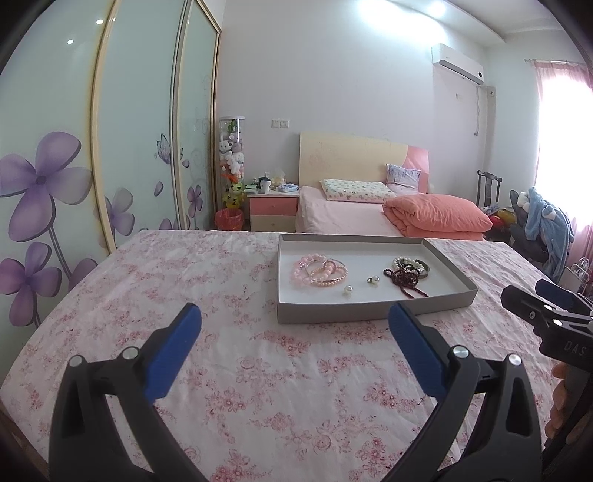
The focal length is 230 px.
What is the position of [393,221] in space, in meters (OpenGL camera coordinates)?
(0.699, 0.150, -1.526)

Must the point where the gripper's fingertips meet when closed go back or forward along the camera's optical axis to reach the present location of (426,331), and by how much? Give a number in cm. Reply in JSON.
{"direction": "back", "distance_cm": 5.3}

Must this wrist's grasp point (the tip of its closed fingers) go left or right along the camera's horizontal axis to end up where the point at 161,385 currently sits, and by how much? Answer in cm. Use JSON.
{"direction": "left", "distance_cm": 4.8}

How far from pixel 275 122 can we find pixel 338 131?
63.9 centimetres

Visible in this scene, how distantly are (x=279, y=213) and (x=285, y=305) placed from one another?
186.0 centimetres

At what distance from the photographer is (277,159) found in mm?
2215

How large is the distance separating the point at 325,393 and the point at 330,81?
2.487m

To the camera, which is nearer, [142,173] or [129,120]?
[129,120]

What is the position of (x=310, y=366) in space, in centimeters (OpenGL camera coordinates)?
(1.6, -13.3, -21.9)

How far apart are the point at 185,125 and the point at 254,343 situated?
1708 millimetres

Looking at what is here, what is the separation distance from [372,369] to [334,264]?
0.205 metres

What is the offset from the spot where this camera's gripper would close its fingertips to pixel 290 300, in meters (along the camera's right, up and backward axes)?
(-0.007, -0.048, -0.188)

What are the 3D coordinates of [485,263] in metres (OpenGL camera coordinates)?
(0.484, -0.053, -0.428)

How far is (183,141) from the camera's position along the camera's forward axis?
4.630ft

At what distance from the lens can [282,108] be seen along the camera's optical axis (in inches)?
78.55

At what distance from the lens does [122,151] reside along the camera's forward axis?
0.782 metres

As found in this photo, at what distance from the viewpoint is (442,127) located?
2.082 metres

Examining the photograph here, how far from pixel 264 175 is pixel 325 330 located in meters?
2.182

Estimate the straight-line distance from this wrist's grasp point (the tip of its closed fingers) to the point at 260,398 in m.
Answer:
0.129

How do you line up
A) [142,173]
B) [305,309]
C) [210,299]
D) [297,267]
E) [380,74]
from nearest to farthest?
[305,309] → [210,299] → [297,267] → [142,173] → [380,74]

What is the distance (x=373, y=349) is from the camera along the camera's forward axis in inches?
9.41

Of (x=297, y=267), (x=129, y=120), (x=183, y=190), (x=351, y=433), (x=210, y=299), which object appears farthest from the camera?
(x=183, y=190)

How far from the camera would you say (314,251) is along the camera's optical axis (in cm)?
44.5

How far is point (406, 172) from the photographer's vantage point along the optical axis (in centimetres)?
212.7

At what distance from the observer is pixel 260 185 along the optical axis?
2.119m

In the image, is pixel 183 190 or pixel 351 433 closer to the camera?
pixel 351 433
